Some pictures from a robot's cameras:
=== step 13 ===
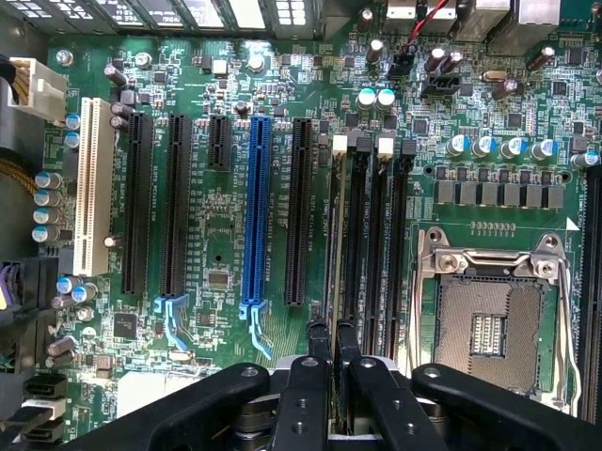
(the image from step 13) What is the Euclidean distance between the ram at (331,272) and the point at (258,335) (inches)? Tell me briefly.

roughly 1.8in

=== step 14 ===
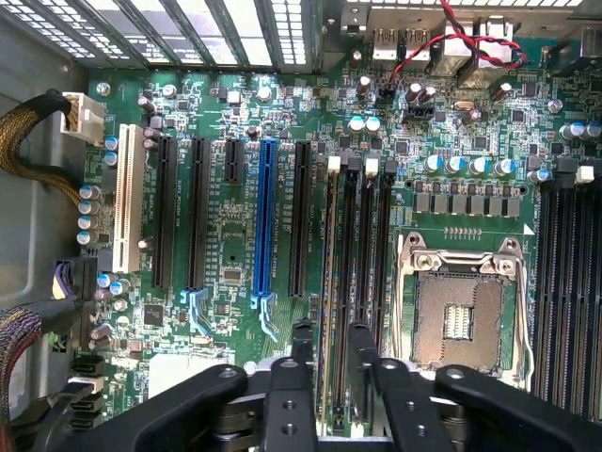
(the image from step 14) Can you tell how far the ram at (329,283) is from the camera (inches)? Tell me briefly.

Estimated at 8.5in.

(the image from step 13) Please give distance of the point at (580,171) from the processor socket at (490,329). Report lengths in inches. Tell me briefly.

approx 3.5in

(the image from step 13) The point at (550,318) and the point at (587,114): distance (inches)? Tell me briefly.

4.0in or so.

